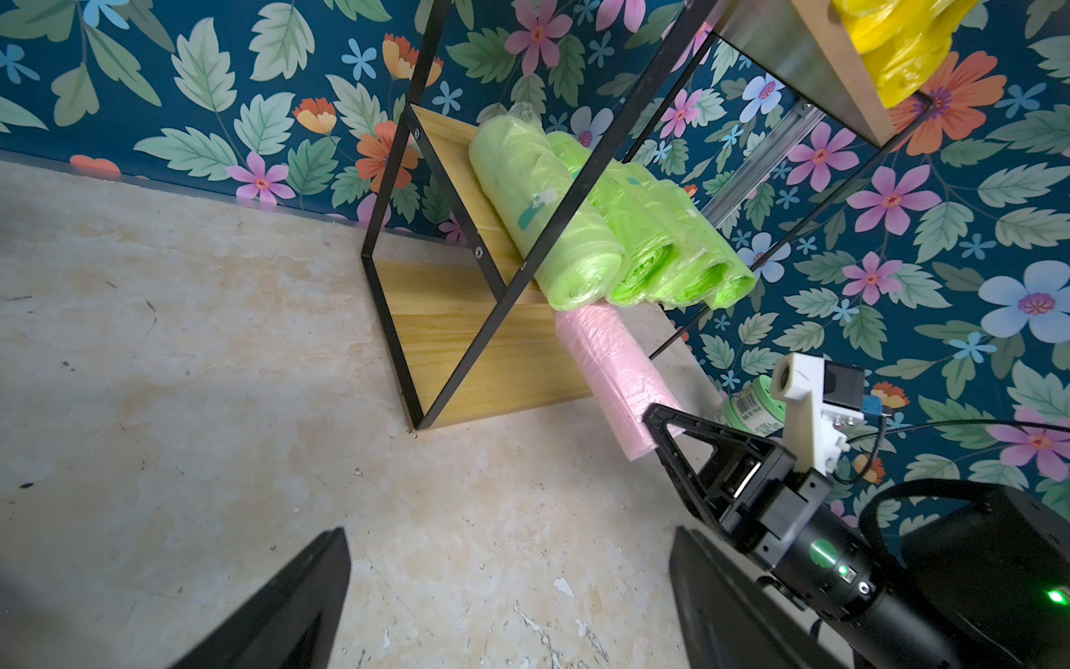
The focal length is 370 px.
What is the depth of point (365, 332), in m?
0.37
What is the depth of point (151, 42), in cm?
31.2
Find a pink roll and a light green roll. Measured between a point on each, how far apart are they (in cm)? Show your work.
Pink roll: at (626, 382), depth ≈ 29.3 cm
Light green roll: at (525, 179), depth ≈ 23.6 cm
Difference in the image plane ≈ 14.9 cm
Depth difference = 29.3 - 23.6 = 5.7 cm
Total distance = √(difference in the image plane² + depth difference²) = √(14.9² + 5.7²) = 16.0 cm
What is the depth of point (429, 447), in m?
0.33
